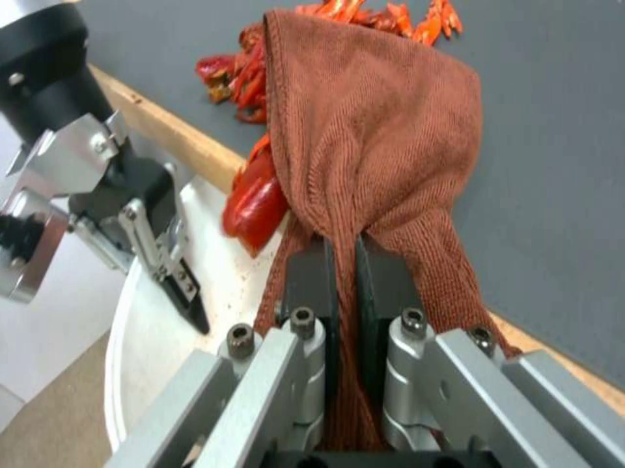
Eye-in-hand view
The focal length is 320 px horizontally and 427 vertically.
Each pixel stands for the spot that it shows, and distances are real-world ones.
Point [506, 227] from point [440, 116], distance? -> About 53 mm.
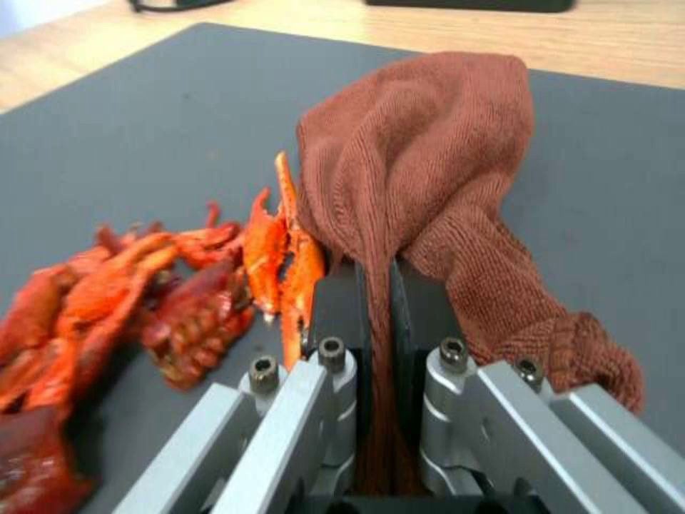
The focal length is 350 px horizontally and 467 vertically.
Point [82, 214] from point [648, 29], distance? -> About 442 mm.
